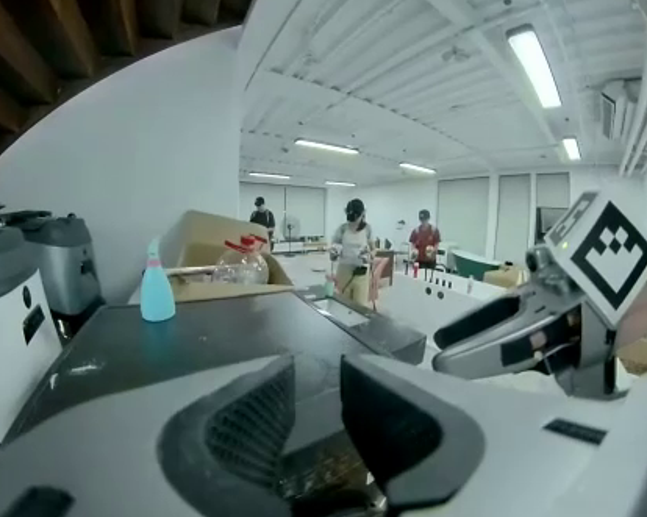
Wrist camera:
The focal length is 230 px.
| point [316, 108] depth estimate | 2.86 m |
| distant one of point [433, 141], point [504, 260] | point [504, 260] |
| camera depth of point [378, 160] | 4.86 m |
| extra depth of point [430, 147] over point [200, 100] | 2.76 m |
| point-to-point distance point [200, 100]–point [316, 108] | 2.04 m |
